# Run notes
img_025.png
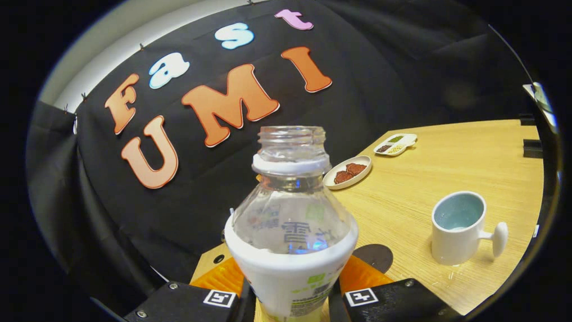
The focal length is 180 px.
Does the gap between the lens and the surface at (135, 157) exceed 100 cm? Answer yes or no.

no

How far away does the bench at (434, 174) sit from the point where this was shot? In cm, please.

roughly 36 cm

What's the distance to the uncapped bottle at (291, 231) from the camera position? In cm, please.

roughly 7 cm

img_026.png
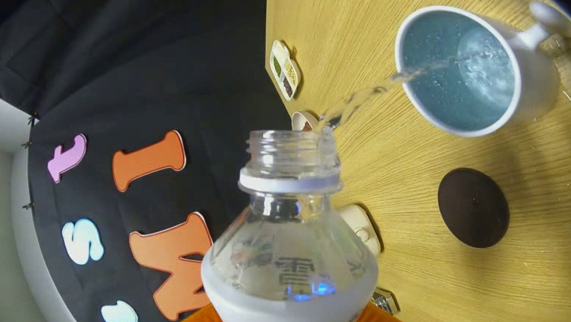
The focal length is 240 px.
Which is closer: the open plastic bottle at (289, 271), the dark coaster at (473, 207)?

the open plastic bottle

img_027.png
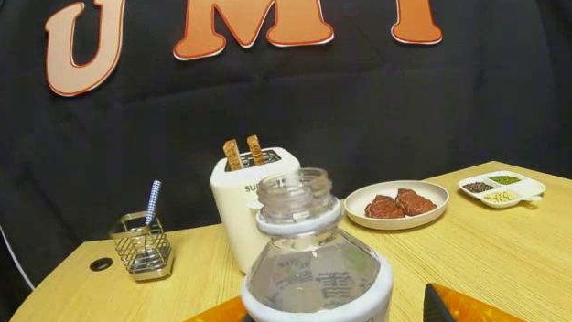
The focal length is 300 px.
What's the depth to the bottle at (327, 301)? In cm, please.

roughly 9 cm

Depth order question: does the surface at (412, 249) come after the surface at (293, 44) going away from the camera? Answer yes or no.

no

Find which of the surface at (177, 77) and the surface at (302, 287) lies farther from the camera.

the surface at (177, 77)

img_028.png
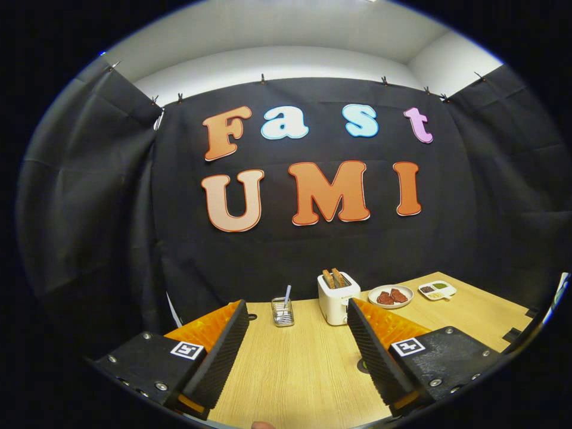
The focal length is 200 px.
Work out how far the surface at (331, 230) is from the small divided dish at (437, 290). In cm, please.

roughly 58 cm

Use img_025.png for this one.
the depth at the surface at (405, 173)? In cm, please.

roughly 45 cm

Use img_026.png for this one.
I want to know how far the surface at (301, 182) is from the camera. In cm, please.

roughly 8 cm

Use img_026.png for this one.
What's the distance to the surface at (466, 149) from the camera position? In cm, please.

roughly 23 cm

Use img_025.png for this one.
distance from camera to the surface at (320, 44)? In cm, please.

roughly 79 cm

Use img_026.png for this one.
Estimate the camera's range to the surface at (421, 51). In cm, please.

roughly 14 cm

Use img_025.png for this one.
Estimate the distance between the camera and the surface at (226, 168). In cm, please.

roughly 67 cm

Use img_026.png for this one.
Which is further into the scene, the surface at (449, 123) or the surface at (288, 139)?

the surface at (449, 123)

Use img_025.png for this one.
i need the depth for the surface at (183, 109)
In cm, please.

roughly 64 cm

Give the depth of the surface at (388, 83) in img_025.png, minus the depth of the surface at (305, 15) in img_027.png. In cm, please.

30 cm

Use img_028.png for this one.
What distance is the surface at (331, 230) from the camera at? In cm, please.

roughly 79 cm

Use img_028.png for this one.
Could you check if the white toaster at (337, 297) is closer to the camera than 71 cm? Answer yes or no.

yes

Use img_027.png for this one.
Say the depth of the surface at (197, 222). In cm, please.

roughly 62 cm

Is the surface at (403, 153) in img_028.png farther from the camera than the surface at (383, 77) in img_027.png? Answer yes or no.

yes

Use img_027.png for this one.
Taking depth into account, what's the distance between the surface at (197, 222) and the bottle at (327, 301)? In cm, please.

roughly 57 cm

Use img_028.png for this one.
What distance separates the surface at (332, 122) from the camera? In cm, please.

roughly 83 cm

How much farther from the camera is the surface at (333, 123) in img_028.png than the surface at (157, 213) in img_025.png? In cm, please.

21 cm

